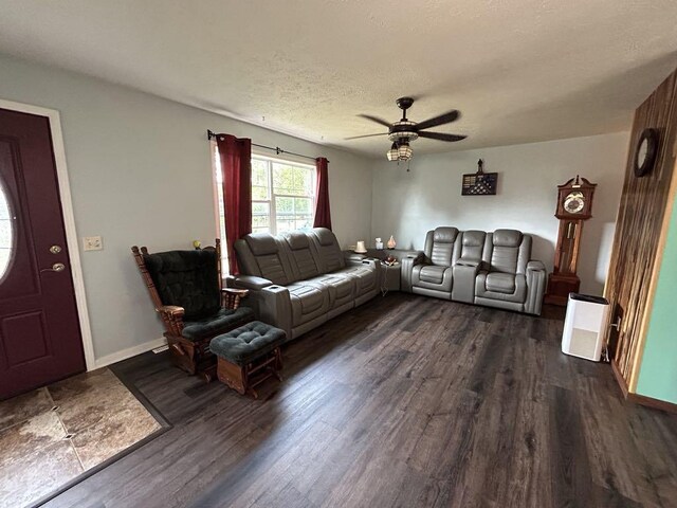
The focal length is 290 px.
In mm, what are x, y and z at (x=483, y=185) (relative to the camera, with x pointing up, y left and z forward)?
(1103, -2352, 4656)

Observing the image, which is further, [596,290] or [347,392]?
[596,290]

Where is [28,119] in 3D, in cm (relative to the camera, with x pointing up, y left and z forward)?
(94, 217, 202)

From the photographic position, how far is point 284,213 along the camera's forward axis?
418 cm

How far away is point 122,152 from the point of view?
246 cm

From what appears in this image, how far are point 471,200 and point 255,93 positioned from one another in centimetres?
379

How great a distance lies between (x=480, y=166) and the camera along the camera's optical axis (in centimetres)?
468

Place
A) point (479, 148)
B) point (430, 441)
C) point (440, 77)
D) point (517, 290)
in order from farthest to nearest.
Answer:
1. point (479, 148)
2. point (517, 290)
3. point (440, 77)
4. point (430, 441)

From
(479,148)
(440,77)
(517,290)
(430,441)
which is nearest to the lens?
(430,441)

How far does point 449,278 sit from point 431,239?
3.06 ft

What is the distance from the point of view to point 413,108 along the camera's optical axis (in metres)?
2.83

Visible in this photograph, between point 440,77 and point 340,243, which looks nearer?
point 440,77

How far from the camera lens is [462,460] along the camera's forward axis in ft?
5.25

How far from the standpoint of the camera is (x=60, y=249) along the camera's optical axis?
87.7 inches

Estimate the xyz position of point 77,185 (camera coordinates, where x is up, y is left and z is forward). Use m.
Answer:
(0.54, 2.05, 2.26)

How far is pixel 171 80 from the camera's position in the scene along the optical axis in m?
2.29

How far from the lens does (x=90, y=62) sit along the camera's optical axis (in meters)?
2.01

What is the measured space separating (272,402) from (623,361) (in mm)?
2772

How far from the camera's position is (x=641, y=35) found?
1.64 m

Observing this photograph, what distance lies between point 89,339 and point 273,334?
157 cm

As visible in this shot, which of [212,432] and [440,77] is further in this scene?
[440,77]

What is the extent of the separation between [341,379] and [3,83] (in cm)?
315

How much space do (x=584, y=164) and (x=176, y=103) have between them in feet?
16.7
